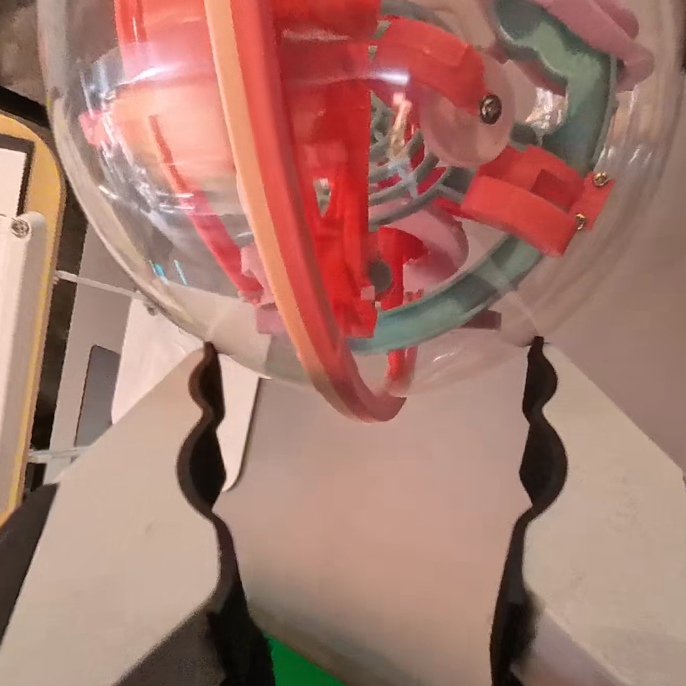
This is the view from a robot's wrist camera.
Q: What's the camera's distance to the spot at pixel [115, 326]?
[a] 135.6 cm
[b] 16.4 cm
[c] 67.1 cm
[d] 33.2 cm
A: [c] 67.1 cm
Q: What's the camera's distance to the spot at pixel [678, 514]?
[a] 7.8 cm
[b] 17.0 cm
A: [a] 7.8 cm
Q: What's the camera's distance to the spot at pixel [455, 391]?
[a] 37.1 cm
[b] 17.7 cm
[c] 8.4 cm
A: [a] 37.1 cm
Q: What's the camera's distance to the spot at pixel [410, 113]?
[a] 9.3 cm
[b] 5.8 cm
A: [a] 9.3 cm
